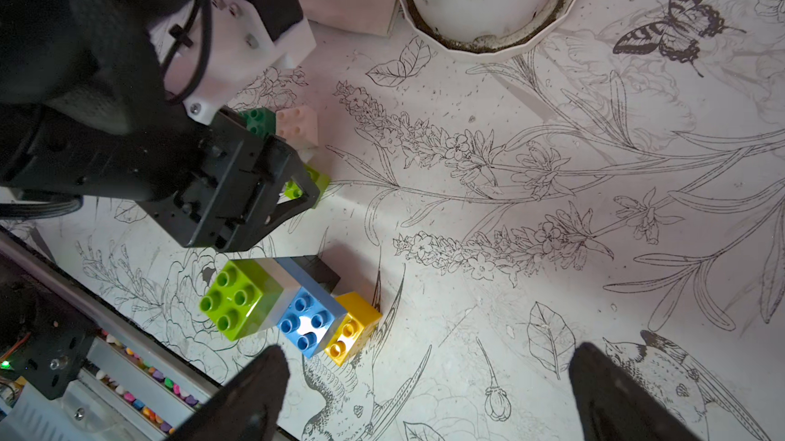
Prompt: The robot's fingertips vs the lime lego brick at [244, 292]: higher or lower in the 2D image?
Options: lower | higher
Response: lower

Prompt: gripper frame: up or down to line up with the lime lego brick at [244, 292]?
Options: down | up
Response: down

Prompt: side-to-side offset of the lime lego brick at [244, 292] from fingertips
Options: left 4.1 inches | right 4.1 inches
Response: left 4.1 inches

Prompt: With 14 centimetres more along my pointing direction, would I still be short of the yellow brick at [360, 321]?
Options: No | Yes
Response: No

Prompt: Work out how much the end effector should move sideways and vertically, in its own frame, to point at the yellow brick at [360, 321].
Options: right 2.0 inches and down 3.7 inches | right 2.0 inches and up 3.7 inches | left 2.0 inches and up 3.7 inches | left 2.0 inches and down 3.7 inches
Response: left 2.0 inches and down 3.7 inches

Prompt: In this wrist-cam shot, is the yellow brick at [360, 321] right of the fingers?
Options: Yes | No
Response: No

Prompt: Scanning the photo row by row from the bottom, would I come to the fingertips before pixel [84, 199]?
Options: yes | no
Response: yes

